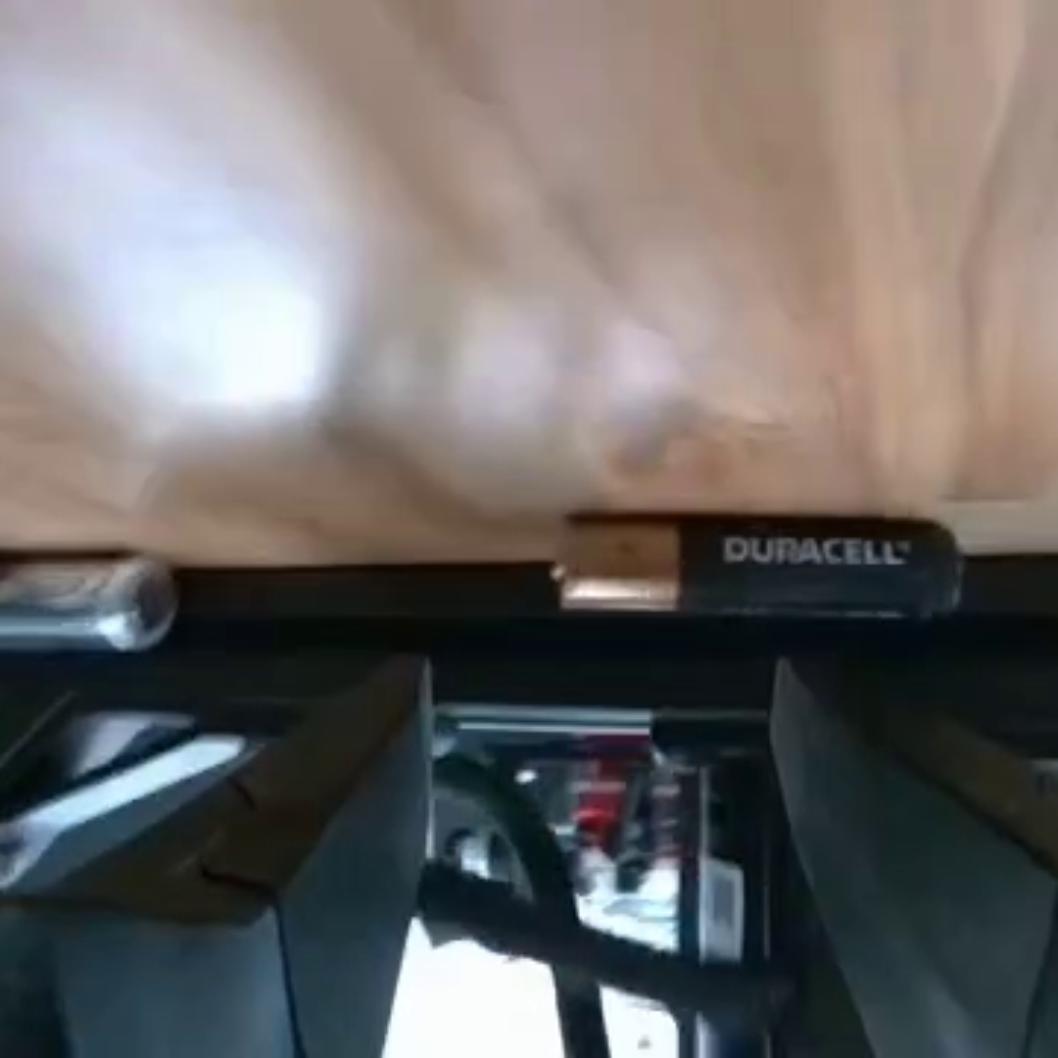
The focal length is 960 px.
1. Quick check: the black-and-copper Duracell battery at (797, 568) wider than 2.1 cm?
No.
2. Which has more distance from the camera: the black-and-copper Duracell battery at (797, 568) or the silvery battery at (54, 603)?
The silvery battery.
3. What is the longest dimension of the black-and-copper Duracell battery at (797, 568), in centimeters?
Roughly 4.5 cm.
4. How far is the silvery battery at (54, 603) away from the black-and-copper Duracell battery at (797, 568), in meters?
Roughly 0.112 m.
